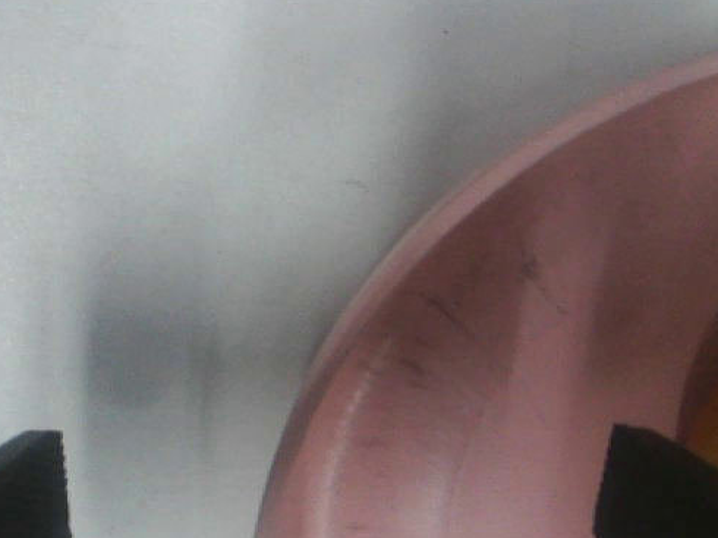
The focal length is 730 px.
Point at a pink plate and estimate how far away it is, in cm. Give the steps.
Pixel: (573, 298)
Edge pixels: (365, 286), (686, 422)
Size in the image = √((686 − 365)² + (422 − 286)²) = 349 px
Actual size ≈ 7.9 cm
Depth = focal length × actual size ÷ size in the image = 730 × 7.9 ÷ 349 = 16.5 cm
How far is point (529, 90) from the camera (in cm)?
14.6
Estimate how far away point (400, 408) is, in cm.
15.6
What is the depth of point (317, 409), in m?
0.150
